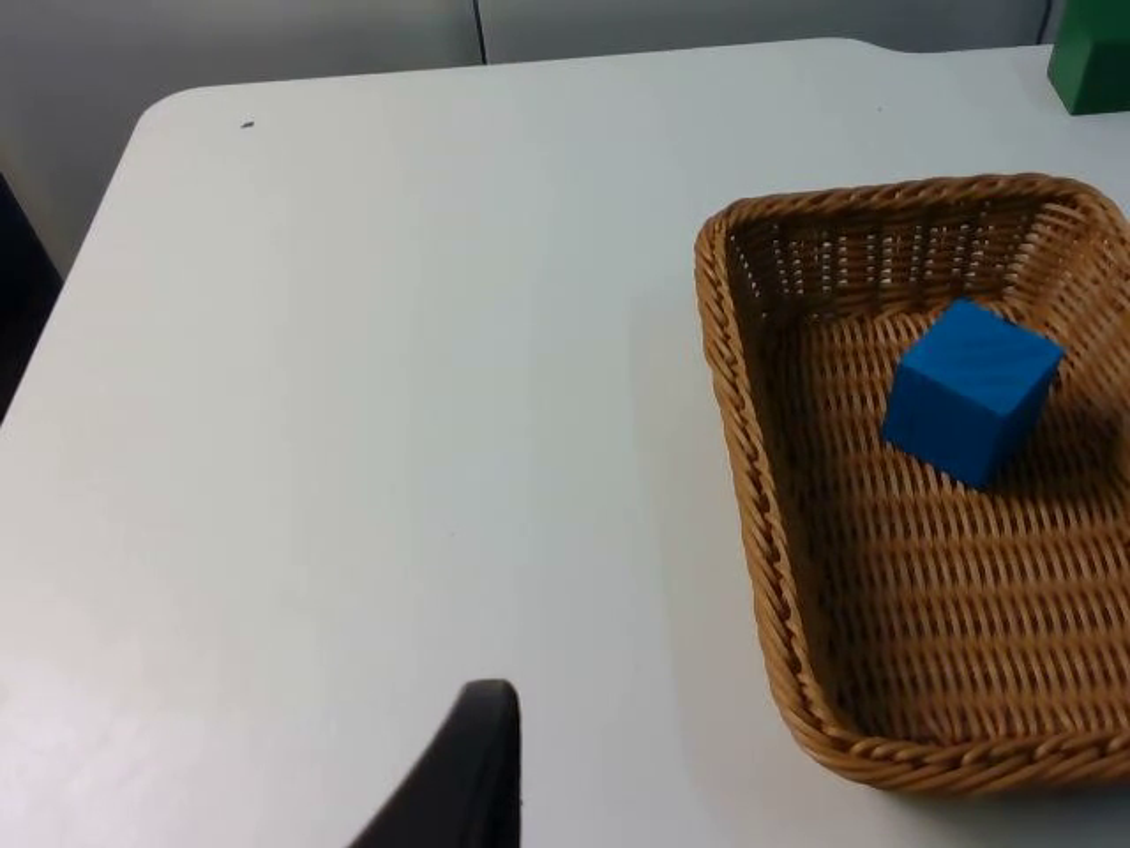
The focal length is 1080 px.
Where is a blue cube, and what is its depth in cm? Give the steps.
Location: (970, 391)
Endpoints: (931, 464), (1004, 319)
Size in the image = √((1004 - 931)² + (464 - 319)²) = 162 px
Actual size ≈ 6.9 cm
Distance = focal length · actual size / size in the image = 1080 · 6.9 / 162 = 46.0 cm
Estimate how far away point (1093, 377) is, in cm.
49.8
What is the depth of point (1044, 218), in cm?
52.2
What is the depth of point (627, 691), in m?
0.436
